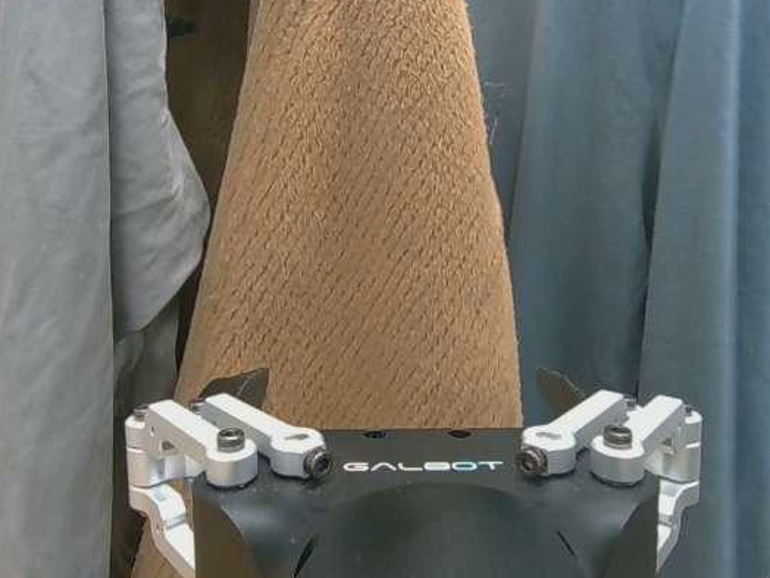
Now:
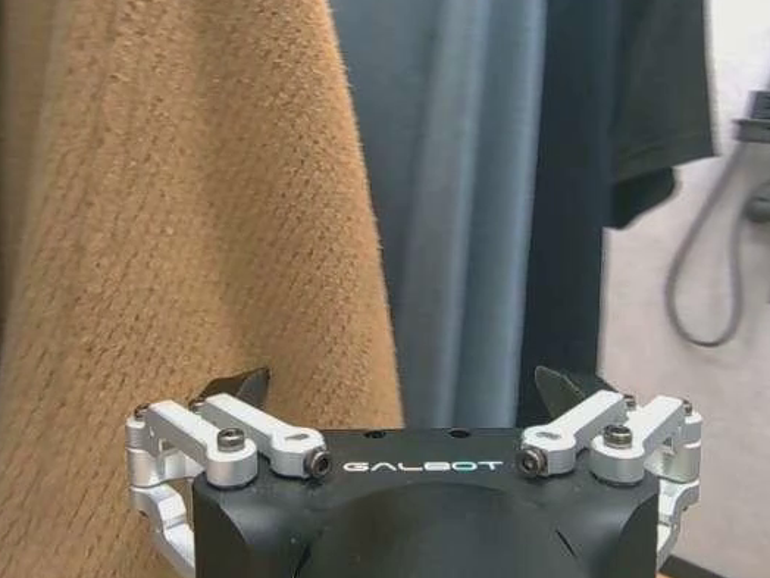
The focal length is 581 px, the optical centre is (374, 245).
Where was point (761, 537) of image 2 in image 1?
out of view
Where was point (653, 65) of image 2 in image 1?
out of view
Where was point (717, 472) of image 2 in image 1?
out of view
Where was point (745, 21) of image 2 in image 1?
out of view
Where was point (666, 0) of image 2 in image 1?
out of view
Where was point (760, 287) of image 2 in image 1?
out of view
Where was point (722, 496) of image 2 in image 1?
out of view
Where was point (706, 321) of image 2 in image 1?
out of view
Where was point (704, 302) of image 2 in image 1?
out of view
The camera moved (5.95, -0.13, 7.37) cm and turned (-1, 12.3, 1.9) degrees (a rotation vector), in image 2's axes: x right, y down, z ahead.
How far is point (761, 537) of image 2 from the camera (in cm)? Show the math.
In image 1: out of view, so can't triangulate
Depth ~ 131.3 cm
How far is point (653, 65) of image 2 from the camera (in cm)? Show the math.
In image 1: out of view, so can't triangulate
Depth ~ 43.9 cm
